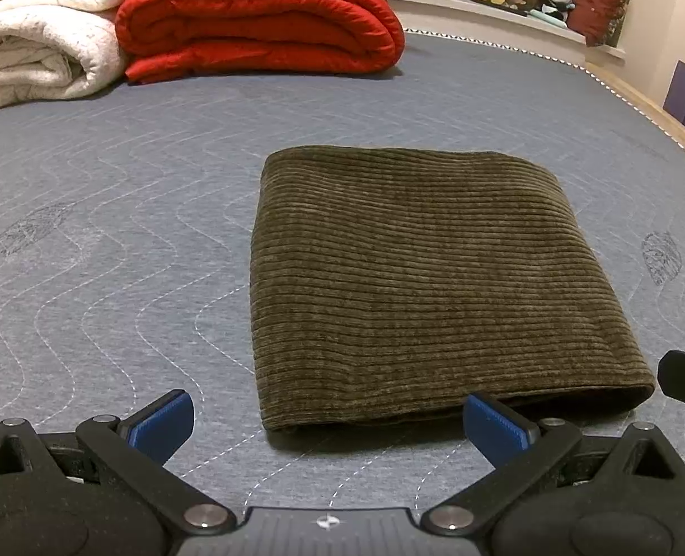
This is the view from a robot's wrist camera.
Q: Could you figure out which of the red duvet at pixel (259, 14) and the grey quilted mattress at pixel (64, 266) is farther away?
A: The red duvet.
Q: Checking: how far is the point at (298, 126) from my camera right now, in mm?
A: 519 millimetres.
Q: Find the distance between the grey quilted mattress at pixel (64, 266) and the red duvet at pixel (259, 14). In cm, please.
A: 54.0 centimetres.
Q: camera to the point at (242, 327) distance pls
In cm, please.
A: 27.6 centimetres.
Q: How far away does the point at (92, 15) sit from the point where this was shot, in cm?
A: 57.1 centimetres.
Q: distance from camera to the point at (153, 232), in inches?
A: 13.5 inches.
